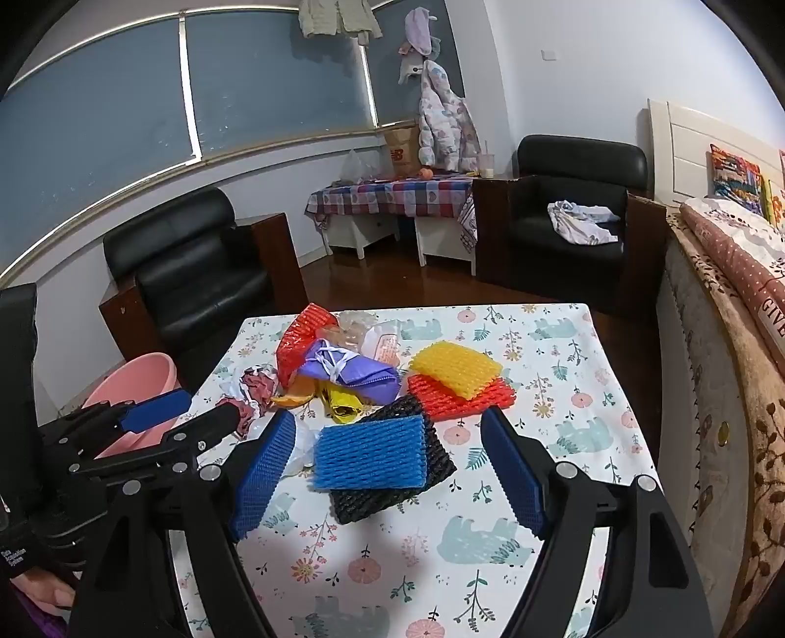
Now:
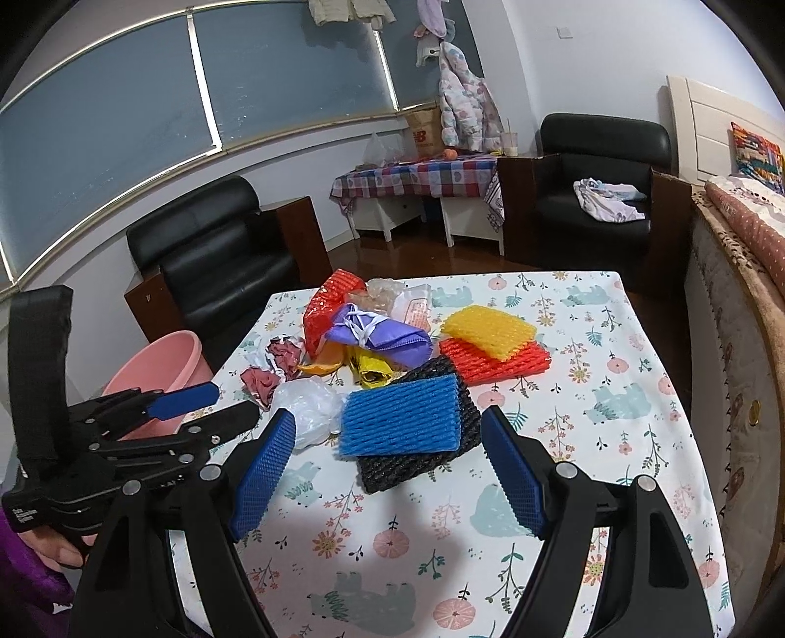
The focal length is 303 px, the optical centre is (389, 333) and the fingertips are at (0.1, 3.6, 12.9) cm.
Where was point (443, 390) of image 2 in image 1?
[410, 431]
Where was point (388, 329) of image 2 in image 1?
[358, 366]
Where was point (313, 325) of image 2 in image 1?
[286, 360]
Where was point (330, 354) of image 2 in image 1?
[302, 386]
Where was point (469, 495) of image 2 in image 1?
[436, 526]
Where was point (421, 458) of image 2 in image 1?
[390, 492]
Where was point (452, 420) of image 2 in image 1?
[419, 459]
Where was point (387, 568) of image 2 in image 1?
[362, 592]
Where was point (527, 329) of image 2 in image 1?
[493, 367]
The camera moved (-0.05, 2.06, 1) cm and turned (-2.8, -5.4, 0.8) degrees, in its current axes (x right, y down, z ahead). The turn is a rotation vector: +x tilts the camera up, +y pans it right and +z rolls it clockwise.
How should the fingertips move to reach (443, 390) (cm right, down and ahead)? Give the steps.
Same point in image 1: (410, 431)
Lens distortion: too large to triangulate
Depth: about 19.6 cm
Right of the camera = (x - centre x) * depth / focal length = (443 - 389) * 19.6 / 303 = 3.5 cm
Down from the camera = (y - centre y) * depth / focal length = (390 - 333) * 19.6 / 303 = 3.7 cm
Offset = (right, down, depth) - fingertips = (3.5, 3.7, 19.6) - (0.1, 3.6, 12.9) = (3.4, 0.1, 6.7) cm
Between the fingers? no
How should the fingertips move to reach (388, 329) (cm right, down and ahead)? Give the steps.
Same point in image 1: (358, 366)
Lens distortion: small
With the camera's turn undone = (358, 366) rotated by (2.8, 5.4, -0.8) degrees = (387, 351)
Disparity in y = 351 - 329 = 22 px
Pixels from centre = 351 - 333 = 18 px
Depth = (focal length * move down - pixels from centre * move ahead) / disparity = (303 * 2.06 - 18 * 1) / 22 = (624.18 - 18) / 22 = 606.18 / 22 = 27.6 cm
Right of the camera = (x - centre x) * depth / focal length = (388 - 389) * 27.6 / 303 = -0.1 cm
Down from the camera = (y - centre y) * depth / focal length = (329 - 333) * 27.6 / 303 = -0.4 cm
Offset = (right, down, depth) - fingertips = (-0.1, -0.4, 27.6) - (0.1, 3.6, 12.9) = (-0.2, -4.0, 14.7) cm
Between the fingers? no
